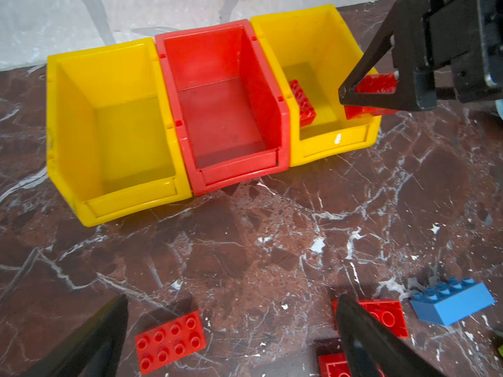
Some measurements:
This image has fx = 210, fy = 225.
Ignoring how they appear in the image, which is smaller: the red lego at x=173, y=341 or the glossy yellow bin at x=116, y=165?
the red lego
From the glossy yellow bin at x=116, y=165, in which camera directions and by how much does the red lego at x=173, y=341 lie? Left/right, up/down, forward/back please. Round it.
right by 9 centimetres, then down by 17 centimetres, then back by 7 centimetres
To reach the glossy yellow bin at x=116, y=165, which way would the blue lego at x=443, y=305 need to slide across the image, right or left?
left
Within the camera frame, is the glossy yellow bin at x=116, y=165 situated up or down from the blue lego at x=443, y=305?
up
